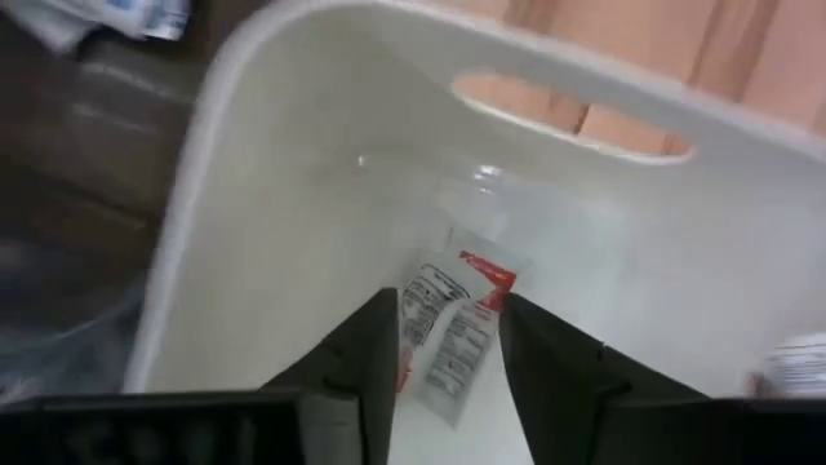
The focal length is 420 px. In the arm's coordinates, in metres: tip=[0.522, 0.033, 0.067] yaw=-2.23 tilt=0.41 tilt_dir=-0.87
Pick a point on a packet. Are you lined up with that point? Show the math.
Packet: pixel (452, 330)
Spot straight below the gripper: (438, 298)
Gap right in the image ≈ 0.004 m
Gap up in the image ≈ -0.011 m
Image right, in the arm's axes = (cos(yaw), sin(yaw)) = (cos(-2.23), sin(-2.23)) = (-0.612, -0.790)
Image up, in the arm's axes = (-sin(yaw), cos(yaw)) = (0.790, -0.612)
Move = gap right × image right + gap up × image up = 0.004 × (-0.612, -0.790) + (-0.011) × (0.790, -0.612) = (-0.011, 0.004) m
Target = tip + move = (0.522, 0.033) + (-0.011, 0.004) = (0.511, 0.037) m
Length of the move = √((-0.011)² + 0.004²) = 0.012 m
Lined up (within 0.02 m)? 0.012 < 0.02, so yes
